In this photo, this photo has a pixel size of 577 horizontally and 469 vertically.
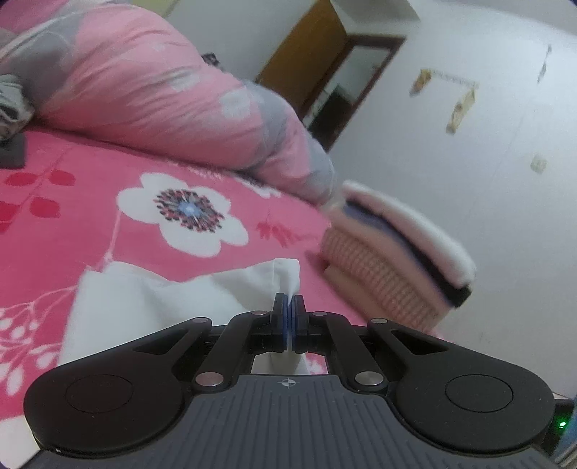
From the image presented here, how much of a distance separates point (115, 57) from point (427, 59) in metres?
1.991

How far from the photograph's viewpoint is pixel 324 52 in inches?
82.83

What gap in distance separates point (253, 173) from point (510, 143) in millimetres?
1343

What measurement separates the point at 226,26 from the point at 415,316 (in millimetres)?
2497

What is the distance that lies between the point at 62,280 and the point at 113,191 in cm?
20.7

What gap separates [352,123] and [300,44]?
0.881 m

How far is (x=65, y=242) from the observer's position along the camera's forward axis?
21.2 centimetres

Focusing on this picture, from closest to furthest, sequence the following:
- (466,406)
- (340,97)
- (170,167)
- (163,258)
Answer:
(466,406) < (163,258) < (170,167) < (340,97)

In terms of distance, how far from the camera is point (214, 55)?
187.6 cm

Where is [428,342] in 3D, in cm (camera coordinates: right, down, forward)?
(4.4, 3.3, 7.4)

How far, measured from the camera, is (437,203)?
130.2 cm

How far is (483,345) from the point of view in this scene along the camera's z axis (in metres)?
0.958

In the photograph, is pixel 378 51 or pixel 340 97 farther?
pixel 340 97

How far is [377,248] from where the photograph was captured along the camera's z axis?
18.66 inches

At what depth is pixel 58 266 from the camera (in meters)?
0.185

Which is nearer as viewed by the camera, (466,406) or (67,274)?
(466,406)

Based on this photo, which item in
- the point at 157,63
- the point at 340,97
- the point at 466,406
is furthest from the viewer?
the point at 340,97

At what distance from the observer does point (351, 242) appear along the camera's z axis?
513 mm

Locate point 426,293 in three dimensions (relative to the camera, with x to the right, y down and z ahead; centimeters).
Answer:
(22.9, 9.2, 41.0)

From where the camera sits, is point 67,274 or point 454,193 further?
point 454,193

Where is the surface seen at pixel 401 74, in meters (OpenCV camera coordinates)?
(0.823, -1.218, 1.613)

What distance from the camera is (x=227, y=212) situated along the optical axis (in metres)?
0.521

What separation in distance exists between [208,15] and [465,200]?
2368 mm
